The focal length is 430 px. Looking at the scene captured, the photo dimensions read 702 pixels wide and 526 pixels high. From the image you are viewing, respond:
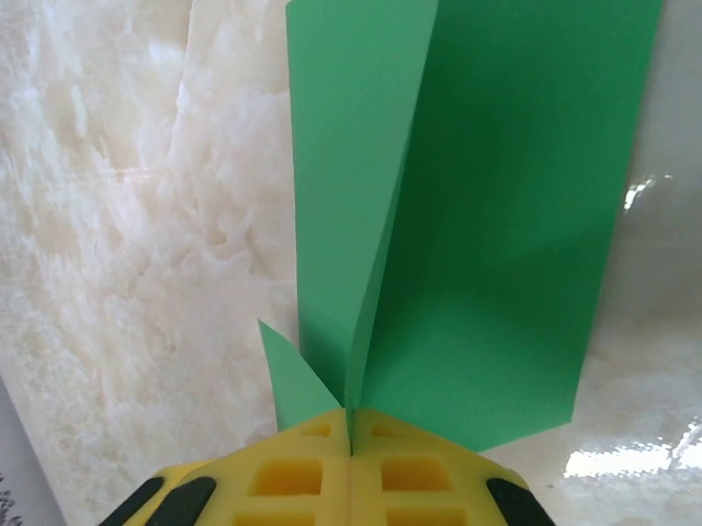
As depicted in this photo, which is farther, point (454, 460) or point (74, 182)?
point (74, 182)

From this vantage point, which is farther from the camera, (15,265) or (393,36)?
(15,265)

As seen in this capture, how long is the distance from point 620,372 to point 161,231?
19.1 cm

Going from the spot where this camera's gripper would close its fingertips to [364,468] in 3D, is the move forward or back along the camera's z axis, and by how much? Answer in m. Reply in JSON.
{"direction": "back", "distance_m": 0.027}

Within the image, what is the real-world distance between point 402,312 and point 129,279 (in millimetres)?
179

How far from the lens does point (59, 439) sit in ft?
1.417

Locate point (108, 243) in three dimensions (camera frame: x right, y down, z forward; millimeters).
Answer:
(-139, -14, 244)

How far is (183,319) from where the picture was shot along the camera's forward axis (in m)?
0.214

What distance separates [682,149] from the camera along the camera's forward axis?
8.2cm

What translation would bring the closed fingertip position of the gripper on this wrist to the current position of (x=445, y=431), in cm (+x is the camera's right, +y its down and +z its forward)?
(2.7, 1.3, 3.4)

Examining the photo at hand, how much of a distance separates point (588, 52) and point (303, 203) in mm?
89

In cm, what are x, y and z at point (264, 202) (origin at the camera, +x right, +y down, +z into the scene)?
(-3.1, -2.4, 15.7)

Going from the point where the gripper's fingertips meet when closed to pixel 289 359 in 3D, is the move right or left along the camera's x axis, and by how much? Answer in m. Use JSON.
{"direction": "left", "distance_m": 0.025}

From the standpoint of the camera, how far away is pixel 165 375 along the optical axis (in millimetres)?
244

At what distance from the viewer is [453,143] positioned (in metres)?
0.104

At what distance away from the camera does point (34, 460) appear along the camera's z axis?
543mm

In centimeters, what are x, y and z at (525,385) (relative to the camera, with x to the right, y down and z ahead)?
(4.5, 3.0, 11.1)

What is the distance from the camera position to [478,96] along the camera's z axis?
3.85 inches

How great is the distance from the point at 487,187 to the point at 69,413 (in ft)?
1.411

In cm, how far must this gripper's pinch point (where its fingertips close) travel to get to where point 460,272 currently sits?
4.8

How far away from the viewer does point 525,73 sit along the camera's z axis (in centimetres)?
9.1

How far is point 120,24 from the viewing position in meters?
0.182

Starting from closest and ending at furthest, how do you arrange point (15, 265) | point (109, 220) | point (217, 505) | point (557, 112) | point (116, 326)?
point (217, 505) → point (557, 112) → point (109, 220) → point (116, 326) → point (15, 265)

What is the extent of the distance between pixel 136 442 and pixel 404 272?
0.892ft

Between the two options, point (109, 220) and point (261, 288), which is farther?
point (109, 220)

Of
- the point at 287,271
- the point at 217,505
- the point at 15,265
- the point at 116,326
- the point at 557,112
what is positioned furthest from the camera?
the point at 15,265

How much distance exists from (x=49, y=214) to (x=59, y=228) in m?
0.015
